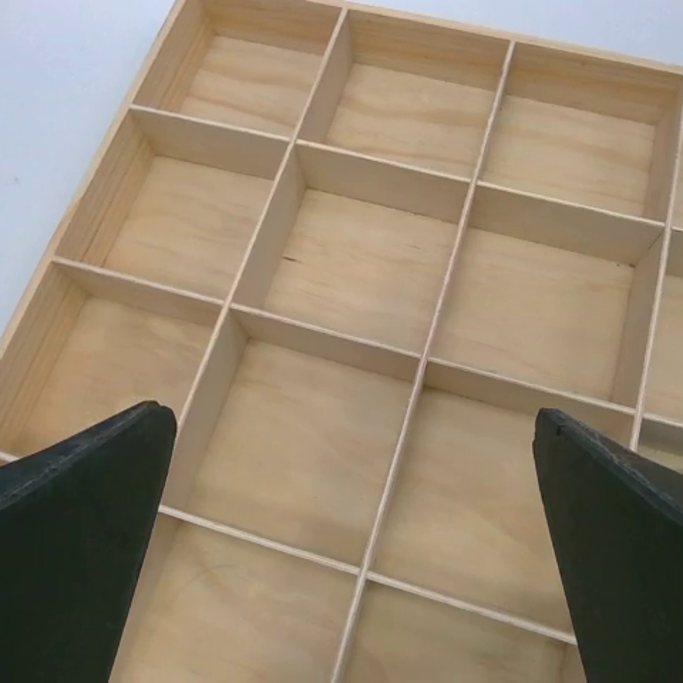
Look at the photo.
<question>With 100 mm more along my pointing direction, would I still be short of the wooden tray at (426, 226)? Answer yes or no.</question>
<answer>Yes</answer>
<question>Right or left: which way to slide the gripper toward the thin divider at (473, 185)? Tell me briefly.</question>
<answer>right</answer>
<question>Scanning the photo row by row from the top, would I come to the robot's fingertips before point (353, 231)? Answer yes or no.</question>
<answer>No.</answer>
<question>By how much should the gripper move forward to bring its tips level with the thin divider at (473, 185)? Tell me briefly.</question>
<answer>Close to 213 mm.</answer>
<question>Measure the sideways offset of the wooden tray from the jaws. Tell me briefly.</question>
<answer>About 38 mm to the right.</answer>
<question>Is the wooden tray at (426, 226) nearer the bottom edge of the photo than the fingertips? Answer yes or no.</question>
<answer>No.</answer>
